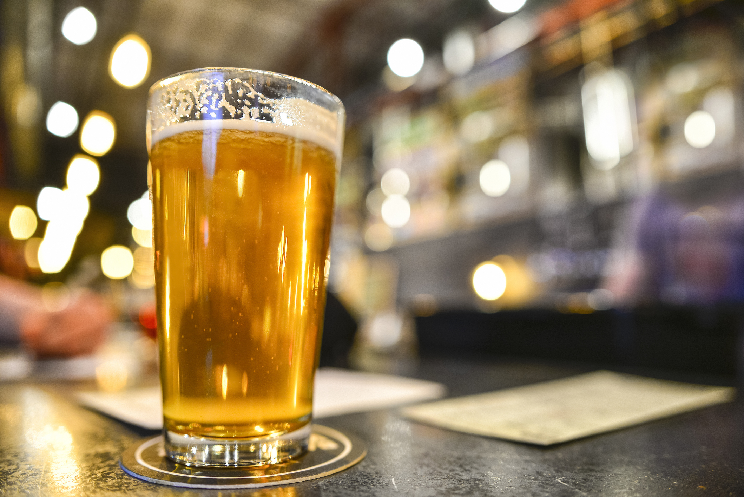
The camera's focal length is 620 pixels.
1. Camera distance of the glass of beer at [239, 258]?
Approx. 260 millimetres.
2. How far does the glass base lie from the point of view of this shot?
Approx. 244 millimetres.
3. From the viewpoint of this shot, is the glass rim under 200 millimetres away? True or false?
False.
4. What depth does the camera see the round coaster at?
Approx. 238 millimetres.
5. Range to point [216, 312]?
Approx. 257 millimetres.
